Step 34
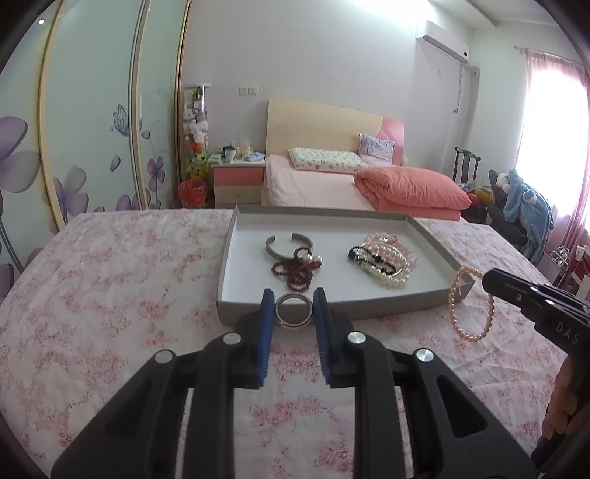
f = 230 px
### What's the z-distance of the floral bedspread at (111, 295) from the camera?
8.0 in.

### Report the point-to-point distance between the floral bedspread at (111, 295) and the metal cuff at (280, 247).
9.6 in.

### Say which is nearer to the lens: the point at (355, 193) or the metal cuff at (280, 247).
The metal cuff at (280, 247).

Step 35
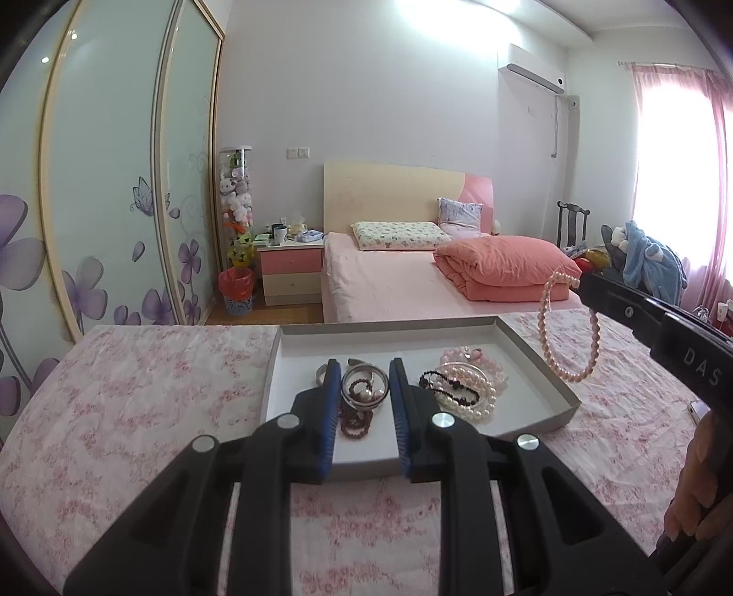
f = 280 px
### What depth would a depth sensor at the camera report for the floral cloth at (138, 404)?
9.2 in.

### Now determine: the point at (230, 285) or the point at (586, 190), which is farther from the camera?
The point at (586, 190).

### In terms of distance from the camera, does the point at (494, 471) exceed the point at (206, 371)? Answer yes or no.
No.

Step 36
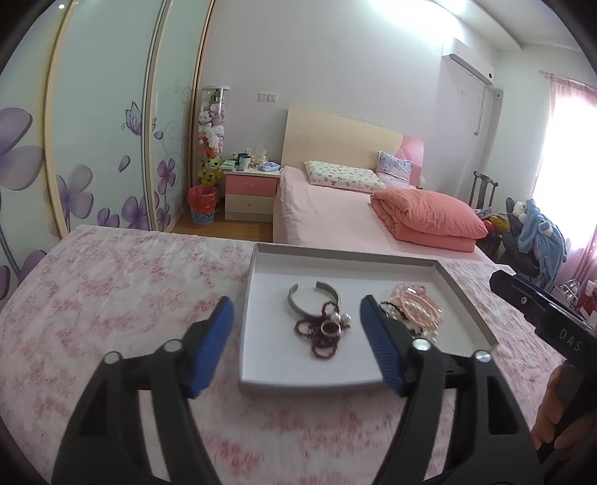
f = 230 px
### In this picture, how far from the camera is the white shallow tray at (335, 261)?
13.6 in.

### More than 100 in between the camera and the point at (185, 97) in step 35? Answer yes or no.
No.

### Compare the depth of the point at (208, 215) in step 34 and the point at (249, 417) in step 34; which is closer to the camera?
The point at (249, 417) in step 34.

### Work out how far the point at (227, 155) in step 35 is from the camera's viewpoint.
66.4 in.

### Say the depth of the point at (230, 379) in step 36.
7.1 in.

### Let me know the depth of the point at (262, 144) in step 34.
81.6 in.

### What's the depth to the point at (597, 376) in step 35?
12.2 in.

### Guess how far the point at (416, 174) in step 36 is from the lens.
85.0 in.

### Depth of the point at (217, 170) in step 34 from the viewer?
70.9 in.

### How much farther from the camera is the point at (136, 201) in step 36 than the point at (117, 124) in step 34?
10.3 in.

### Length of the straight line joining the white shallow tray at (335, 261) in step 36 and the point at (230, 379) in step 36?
9.0 in.

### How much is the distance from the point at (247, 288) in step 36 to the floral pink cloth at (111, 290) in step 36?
7.7 in.

